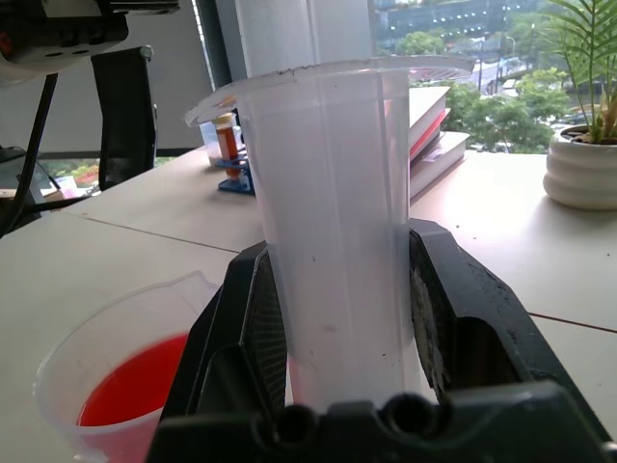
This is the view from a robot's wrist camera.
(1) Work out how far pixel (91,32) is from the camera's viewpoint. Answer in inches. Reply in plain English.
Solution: In this image, the depth of pixel (91,32) is roughly 5.7 in.
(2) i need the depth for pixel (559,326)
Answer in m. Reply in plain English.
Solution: In this image, the depth of pixel (559,326) is roughly 0.260 m.
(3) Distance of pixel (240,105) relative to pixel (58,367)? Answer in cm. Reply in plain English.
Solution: Measured in 3D, the distance from pixel (58,367) to pixel (240,105) is 19.0 cm.
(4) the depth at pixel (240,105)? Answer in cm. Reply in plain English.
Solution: Pixel (240,105) sits 7.6 cm from the camera.
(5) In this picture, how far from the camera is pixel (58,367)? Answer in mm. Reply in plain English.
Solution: Relative to the camera, pixel (58,367) sits at a depth of 194 mm.
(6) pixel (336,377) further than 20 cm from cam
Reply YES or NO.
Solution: NO.
